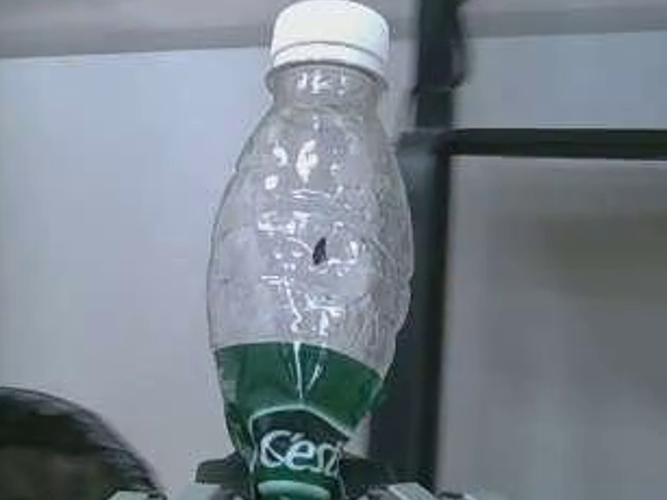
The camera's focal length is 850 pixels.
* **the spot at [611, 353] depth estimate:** 940mm
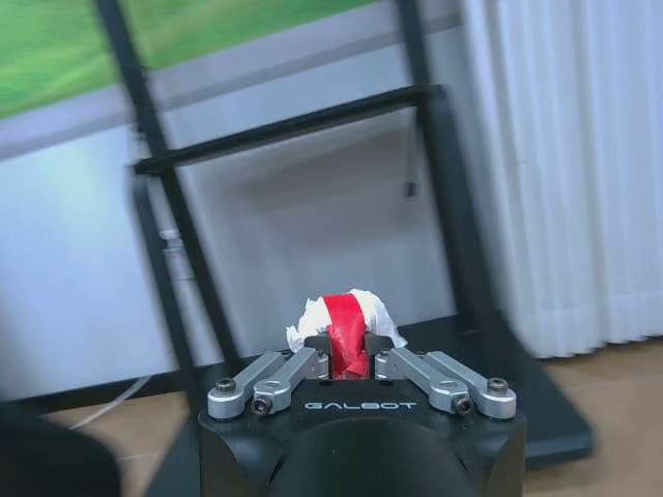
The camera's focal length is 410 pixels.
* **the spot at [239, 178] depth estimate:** 925mm
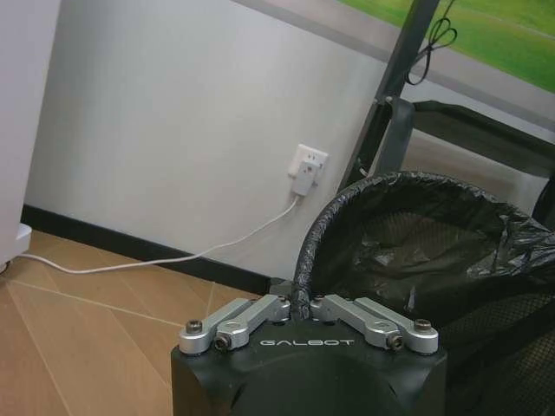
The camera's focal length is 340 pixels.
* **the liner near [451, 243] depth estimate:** 263mm
